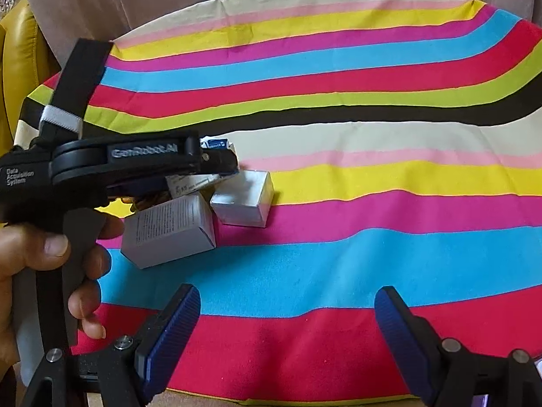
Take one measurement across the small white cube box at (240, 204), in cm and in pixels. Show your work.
Actual size ≈ 5.0 cm
Edges: (239, 225), (244, 170)
Size in the image = sqrt((244 - 239)^2 + (225 - 170)^2) = 55 px
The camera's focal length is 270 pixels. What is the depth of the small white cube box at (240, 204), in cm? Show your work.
Depth = focal length * actual size / size in the image = 270 * 5.0 / 55 = 24.5 cm
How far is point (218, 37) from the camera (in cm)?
44.4
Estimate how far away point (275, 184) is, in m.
0.272
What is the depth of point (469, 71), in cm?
32.7
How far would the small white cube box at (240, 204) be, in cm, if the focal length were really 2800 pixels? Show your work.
Depth = focal length * actual size / size in the image = 2800 * 5.0 / 55 = 254.5 cm
